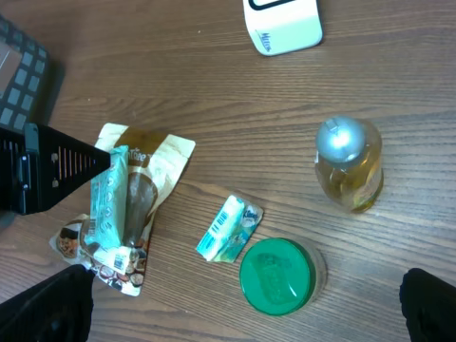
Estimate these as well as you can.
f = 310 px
Prompt: Follow the gripper's pointing line: does it get within 49 mm of the teal packet at (x=237, y=219)?
Response: no

Prompt: With respect to the gripper, is the green-lidded jar at (x=283, y=269) located on the left or on the right? Tell me briefly.
Response: Easy: right.

Prompt: How far to the left or right of where the gripper is pointing is the lid at (x=340, y=134)? Tell me briefly.
Response: About 53 mm right.

Prompt: Along the approach axis only, how far from the fingertips to the lid at (x=340, y=134)? Tell me briefly.
Response: Close to 112 mm.

